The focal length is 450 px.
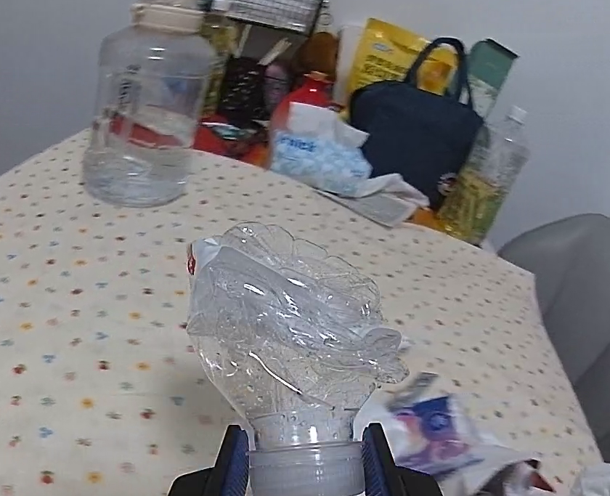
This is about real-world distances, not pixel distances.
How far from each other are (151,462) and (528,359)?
0.394 metres

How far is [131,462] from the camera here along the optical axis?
0.203 meters

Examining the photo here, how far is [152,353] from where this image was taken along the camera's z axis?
10.90 inches

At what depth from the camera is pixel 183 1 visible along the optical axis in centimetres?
38.1

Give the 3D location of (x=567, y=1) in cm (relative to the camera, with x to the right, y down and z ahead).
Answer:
(62.6, -63.7, 83.3)

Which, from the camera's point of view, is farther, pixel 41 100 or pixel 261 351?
pixel 41 100

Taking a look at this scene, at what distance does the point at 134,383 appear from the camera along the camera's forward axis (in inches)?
9.85

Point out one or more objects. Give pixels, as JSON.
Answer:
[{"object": "crushed clear plastic bottle", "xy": [288, 324]}]

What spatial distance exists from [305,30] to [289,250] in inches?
32.24

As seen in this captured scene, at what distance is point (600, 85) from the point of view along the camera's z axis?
914mm

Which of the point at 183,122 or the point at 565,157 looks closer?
the point at 183,122

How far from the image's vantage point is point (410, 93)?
0.693m

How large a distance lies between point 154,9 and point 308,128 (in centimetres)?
29.9

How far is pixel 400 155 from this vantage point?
707mm

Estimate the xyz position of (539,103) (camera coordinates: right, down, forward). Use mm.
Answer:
(573, -381, 965)

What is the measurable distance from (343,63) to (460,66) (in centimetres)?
26.4

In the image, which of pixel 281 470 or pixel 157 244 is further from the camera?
pixel 157 244

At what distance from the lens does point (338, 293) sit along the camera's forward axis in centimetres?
13.4
